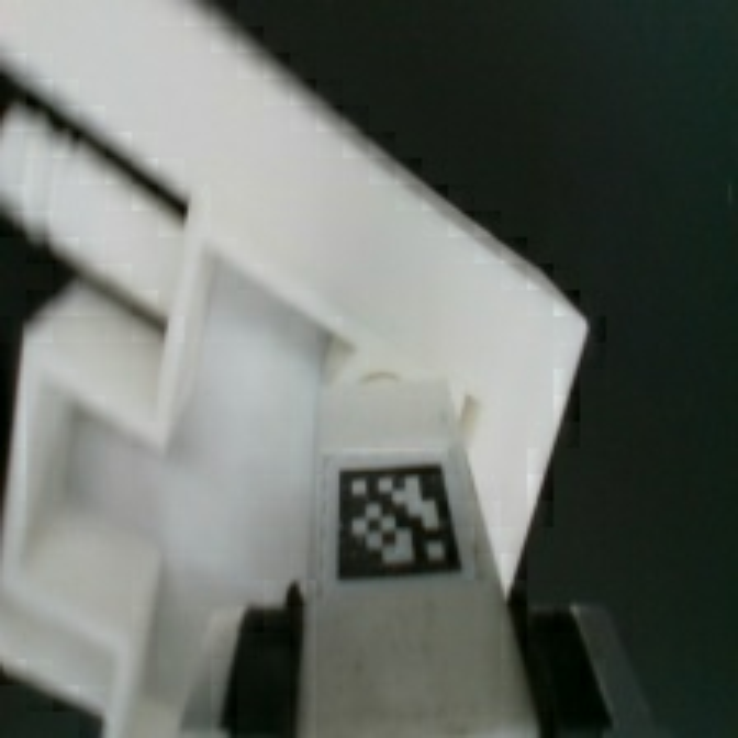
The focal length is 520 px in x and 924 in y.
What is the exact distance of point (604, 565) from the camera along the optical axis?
0.177 metres

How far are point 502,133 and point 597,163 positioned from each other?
2.9 centimetres

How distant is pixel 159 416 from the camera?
5.17 inches

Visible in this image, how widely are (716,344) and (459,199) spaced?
0.087 meters

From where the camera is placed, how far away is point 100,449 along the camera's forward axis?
0.525 feet

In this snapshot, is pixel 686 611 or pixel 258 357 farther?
pixel 686 611

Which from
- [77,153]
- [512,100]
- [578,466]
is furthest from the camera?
[578,466]

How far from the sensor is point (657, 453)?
0.170 metres

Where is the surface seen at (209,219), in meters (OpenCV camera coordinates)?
(-0.039, -0.019, 0.123)

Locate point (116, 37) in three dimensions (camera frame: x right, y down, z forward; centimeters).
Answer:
(-5.6, -4.0, 11.3)

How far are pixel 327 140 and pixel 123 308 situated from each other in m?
0.073

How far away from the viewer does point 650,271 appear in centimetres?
15.9

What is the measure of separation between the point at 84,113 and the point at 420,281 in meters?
0.079

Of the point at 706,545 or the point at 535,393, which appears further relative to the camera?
the point at 706,545

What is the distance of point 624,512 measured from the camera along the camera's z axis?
0.569 ft

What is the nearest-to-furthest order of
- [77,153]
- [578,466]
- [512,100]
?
[77,153], [512,100], [578,466]

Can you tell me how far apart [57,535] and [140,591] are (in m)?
0.026

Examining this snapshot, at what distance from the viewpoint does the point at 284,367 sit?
0.159 m

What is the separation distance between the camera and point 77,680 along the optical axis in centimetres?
15.6

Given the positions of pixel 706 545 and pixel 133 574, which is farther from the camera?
pixel 706 545

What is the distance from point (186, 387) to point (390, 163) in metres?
0.068

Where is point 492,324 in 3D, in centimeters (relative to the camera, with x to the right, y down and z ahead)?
(2.9, -0.5, 12.9)

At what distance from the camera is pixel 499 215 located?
15.4cm
